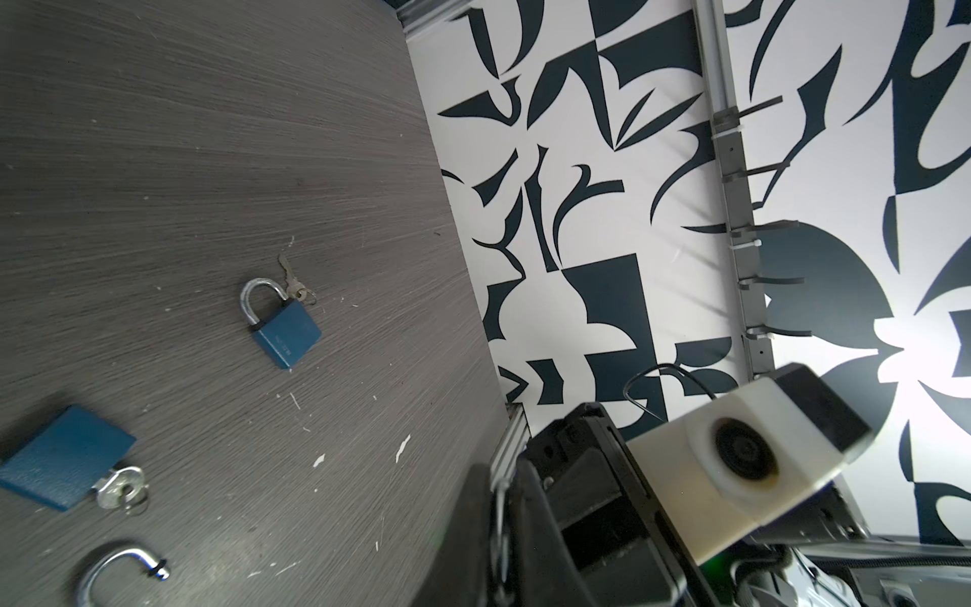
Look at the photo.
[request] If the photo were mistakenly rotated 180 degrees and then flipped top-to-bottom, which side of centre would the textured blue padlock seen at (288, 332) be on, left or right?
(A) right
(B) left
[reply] (A)
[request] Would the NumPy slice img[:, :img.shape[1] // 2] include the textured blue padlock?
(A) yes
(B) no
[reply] (A)
